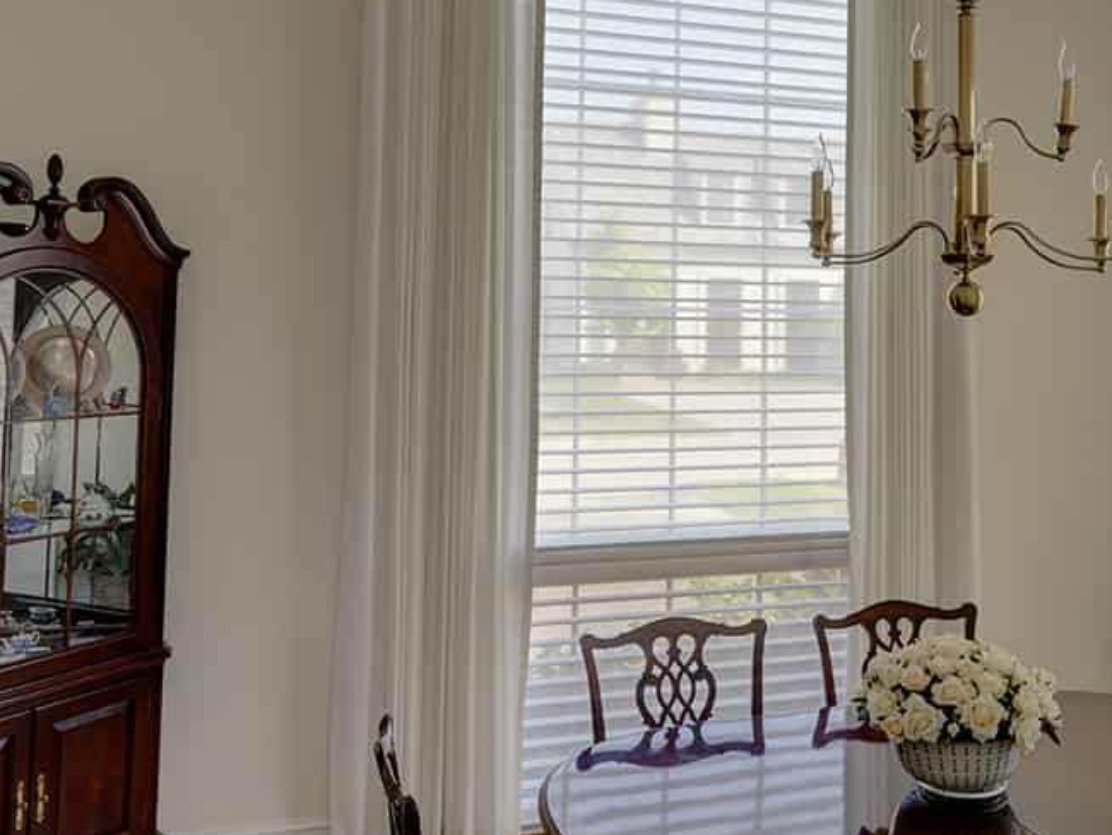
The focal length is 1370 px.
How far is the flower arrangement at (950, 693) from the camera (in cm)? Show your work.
Endpoints: (862, 694), (1058, 702)
Actual size ~ 35.1 cm
Size in pixels = sqrt((1058 - 862)**2 + (702 - 694)**2) = 196 px
Depth = focal length * actual size / size in pixels = 1370 * 35.1 / 196 = 245.3 cm
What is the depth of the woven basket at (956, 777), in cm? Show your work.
Endpoints: (896, 756), (1021, 756)
Actual size ~ 22.5 cm
Size in pixels = 1021 - 896 = 125 px
Depth = focal length * actual size / size in pixels = 1370 * 22.5 / 125 = 246.6 cm
